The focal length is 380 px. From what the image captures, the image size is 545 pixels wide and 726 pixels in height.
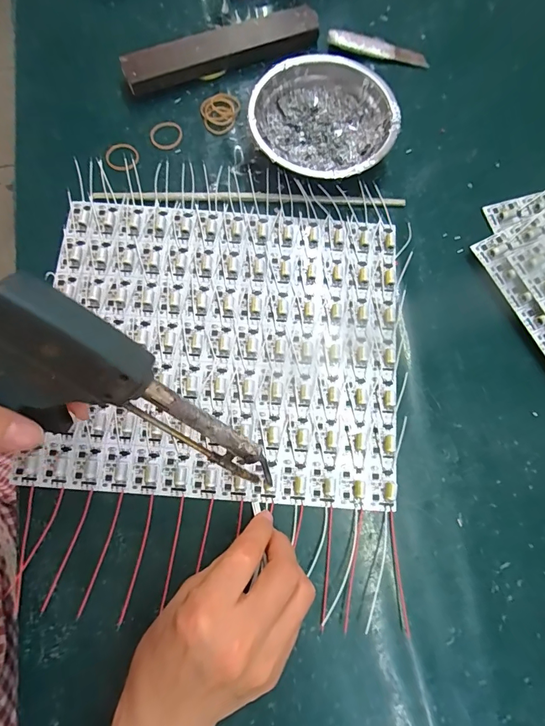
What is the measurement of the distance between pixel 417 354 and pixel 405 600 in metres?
0.184

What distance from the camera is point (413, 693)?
0.843 ft

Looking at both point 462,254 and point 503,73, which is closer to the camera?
point 462,254

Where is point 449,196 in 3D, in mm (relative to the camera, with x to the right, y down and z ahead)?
(163, -153, 350)

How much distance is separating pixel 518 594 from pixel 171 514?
257mm

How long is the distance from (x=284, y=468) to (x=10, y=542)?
240mm

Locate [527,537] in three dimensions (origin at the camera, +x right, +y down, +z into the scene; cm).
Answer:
(18.9, 13.0, 28.2)

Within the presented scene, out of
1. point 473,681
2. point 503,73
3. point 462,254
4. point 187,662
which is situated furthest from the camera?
point 503,73

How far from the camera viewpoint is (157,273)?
0.327 metres

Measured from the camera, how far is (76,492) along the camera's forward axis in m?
0.285

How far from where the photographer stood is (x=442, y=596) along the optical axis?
273 mm

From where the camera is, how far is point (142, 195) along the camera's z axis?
342 millimetres

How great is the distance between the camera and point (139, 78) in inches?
14.00

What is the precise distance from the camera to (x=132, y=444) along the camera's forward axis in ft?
0.962

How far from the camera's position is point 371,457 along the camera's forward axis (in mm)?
294

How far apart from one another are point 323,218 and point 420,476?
0.766 feet

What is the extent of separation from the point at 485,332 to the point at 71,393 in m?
0.306

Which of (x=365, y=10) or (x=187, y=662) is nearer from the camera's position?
(x=187, y=662)

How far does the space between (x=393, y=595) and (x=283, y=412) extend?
0.152m

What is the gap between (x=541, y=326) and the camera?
1.003ft

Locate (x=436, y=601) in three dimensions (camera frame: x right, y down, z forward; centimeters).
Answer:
(11.8, 17.1, 27.2)

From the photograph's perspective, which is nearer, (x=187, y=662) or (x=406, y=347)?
(x=187, y=662)

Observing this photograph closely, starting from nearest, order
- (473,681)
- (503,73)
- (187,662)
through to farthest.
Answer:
(187,662) < (473,681) < (503,73)
